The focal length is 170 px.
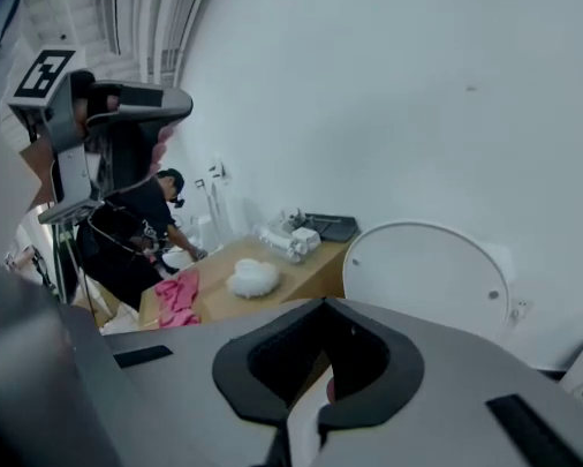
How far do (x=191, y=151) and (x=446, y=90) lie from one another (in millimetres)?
2927

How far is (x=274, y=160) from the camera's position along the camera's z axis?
2.756ft

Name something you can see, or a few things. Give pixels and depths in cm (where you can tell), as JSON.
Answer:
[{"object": "person", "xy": [133, 232]}, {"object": "lid", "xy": [425, 278], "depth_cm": 26.4}]

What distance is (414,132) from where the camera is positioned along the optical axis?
32.4cm

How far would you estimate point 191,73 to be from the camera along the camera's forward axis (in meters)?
1.316

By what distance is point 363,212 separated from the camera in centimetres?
57.3

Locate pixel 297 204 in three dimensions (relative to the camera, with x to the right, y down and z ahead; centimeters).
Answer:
(3.0, -14.2, 85.4)

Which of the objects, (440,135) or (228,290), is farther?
(228,290)

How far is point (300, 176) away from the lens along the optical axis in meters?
0.746

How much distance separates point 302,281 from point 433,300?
33.1cm

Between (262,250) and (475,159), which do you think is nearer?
(475,159)

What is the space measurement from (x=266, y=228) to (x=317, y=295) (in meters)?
0.445

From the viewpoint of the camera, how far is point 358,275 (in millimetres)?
389

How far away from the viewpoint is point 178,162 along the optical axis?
9.452ft

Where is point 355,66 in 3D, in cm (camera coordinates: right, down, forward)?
(16.2, -47.1, 33.8)

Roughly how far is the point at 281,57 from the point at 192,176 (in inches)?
114.86

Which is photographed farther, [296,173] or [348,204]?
[296,173]

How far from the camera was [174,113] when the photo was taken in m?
0.139
